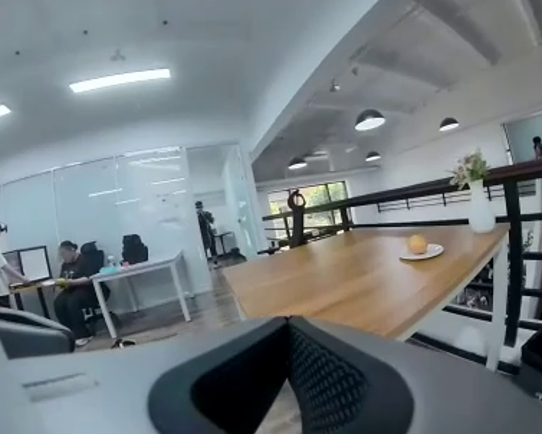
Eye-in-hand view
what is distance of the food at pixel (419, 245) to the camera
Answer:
61 centimetres
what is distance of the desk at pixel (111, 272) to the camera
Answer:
214 centimetres
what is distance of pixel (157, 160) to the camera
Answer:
330 centimetres
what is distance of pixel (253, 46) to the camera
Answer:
267 centimetres
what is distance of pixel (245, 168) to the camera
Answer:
373 centimetres
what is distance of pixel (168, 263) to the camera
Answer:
236 centimetres
